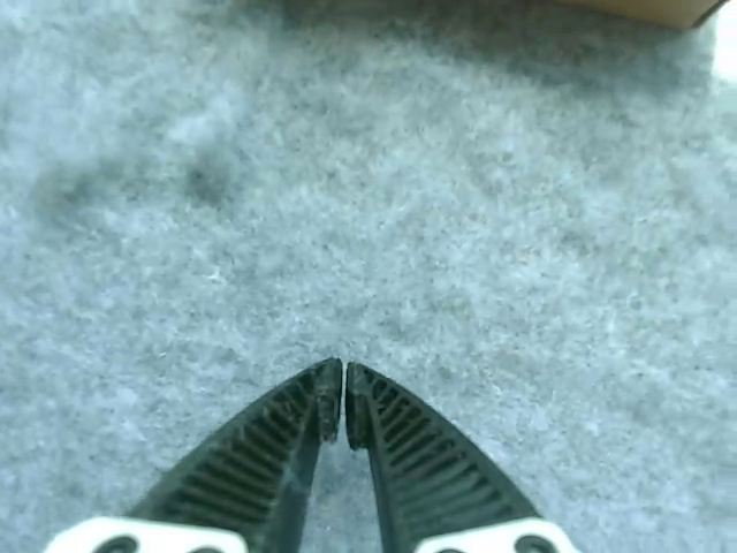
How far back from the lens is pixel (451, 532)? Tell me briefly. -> It's 3.1 inches away.
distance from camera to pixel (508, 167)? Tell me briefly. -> About 5.7 inches.
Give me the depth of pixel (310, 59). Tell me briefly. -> Looks like 5.8 inches.
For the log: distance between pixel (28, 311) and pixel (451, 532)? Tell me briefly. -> They're about 4.7 inches apart.
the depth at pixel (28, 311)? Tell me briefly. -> 5.2 inches, roughly.
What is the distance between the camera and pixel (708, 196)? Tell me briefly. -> Somewhere near 5.8 inches.
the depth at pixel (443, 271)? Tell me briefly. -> Close to 5.5 inches.
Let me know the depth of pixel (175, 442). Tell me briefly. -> Somewhere near 5.2 inches.
